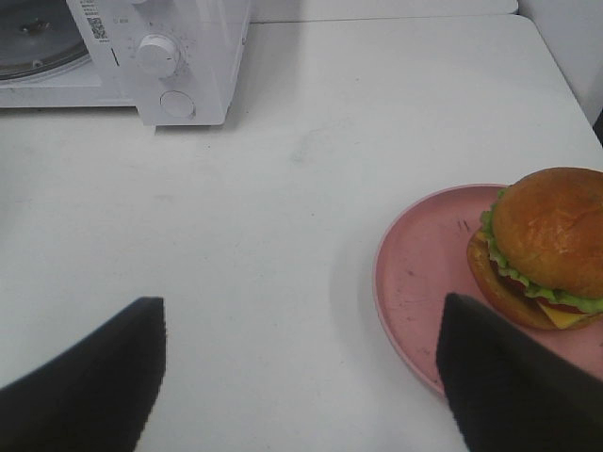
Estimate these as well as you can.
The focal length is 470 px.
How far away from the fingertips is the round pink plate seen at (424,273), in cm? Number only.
29.8
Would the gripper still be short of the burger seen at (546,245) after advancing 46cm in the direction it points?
No.
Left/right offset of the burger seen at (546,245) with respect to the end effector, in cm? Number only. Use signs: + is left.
-16.9
